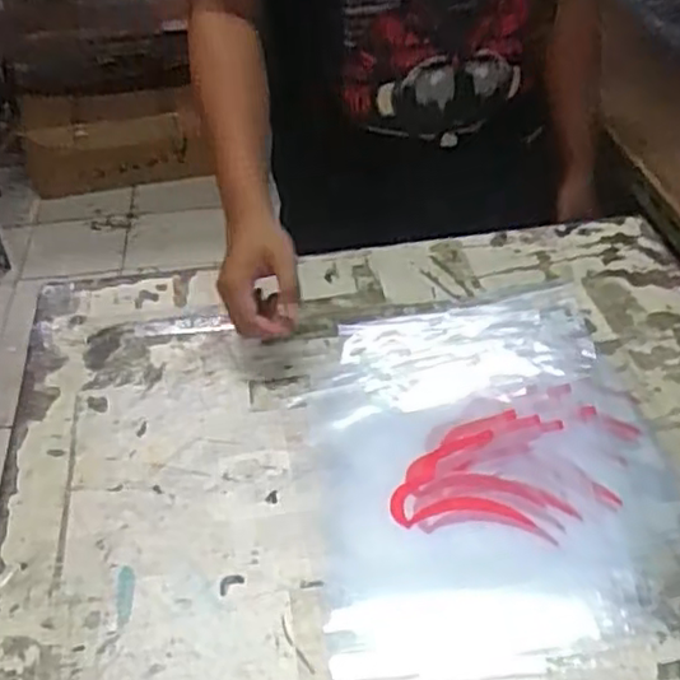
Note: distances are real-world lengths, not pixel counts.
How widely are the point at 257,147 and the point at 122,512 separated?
1.824 ft

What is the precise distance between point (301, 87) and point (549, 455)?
50.0 centimetres

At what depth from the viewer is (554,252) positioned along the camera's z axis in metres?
0.932

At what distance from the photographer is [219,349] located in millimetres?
835

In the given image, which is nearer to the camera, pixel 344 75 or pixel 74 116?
pixel 344 75

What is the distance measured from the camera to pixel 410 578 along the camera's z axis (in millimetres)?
633

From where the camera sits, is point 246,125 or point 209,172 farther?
point 209,172

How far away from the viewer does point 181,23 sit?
2.202 m

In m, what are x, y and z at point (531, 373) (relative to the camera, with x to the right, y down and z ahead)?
(0.180, 0.032, 0.776)

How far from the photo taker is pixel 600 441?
726mm

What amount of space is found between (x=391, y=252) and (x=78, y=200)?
174.2 cm

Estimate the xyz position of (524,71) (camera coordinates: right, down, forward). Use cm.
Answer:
(20.8, -30.3, 95.1)

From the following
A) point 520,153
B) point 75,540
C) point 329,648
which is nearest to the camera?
point 329,648

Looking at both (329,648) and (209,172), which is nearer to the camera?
(329,648)

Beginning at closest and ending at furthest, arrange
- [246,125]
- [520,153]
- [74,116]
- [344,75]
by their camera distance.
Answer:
1. [344,75]
2. [246,125]
3. [520,153]
4. [74,116]

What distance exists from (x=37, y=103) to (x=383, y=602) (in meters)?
2.287

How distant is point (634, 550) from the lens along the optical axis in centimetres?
63.9

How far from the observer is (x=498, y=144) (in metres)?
1.087

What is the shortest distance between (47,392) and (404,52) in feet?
1.625

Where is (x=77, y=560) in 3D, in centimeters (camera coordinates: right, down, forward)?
(-21.2, 17.8, 64.6)

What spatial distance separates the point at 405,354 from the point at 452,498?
0.168m

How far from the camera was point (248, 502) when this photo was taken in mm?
694

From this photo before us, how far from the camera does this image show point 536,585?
2.039 ft
